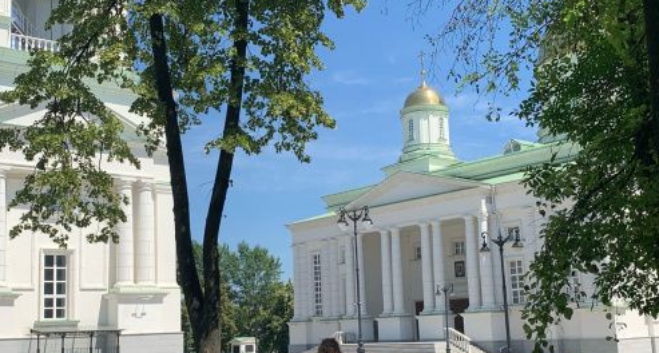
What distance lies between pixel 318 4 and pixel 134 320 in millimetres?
29167

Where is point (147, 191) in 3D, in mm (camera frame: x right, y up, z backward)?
(-8650, -748, -39508)

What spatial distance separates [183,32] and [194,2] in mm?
850

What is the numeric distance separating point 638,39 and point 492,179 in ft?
162

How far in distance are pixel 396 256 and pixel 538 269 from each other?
177 ft

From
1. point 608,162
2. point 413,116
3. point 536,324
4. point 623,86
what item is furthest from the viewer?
point 413,116

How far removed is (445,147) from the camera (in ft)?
222

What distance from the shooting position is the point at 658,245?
6.83m

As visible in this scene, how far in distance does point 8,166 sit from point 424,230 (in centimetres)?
2986

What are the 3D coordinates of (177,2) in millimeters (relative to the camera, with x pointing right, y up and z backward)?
(-1970, 2251, -10853)

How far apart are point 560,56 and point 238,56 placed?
406 cm

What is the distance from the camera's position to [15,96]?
37.7 feet

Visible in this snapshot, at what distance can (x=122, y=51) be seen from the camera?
10716mm

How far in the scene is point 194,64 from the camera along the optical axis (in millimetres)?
10478

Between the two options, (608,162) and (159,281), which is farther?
(159,281)

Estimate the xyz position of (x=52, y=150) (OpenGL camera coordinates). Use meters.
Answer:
(-3.73, 0.35, -11.23)

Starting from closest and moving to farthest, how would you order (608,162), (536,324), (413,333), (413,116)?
(536,324) → (608,162) → (413,333) → (413,116)

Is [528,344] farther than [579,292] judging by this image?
Yes

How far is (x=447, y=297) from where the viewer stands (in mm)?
51942

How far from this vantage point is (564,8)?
776cm

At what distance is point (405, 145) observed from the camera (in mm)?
68609

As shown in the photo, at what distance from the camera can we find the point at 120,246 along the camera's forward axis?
38.8 m

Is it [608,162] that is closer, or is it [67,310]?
[608,162]
